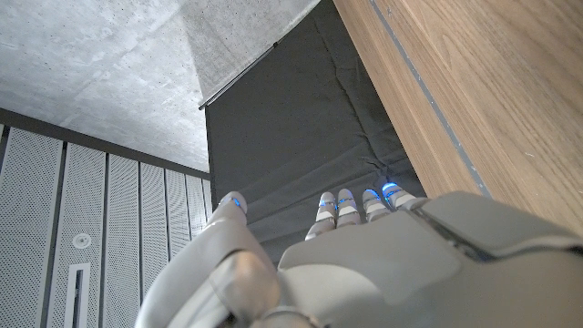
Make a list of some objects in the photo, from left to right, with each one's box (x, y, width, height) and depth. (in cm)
- black fabric curtain: [206, 0, 218, 263]; 84.2 cm
- wooden panel: [336, 1, 143, 196]; 37.9 cm

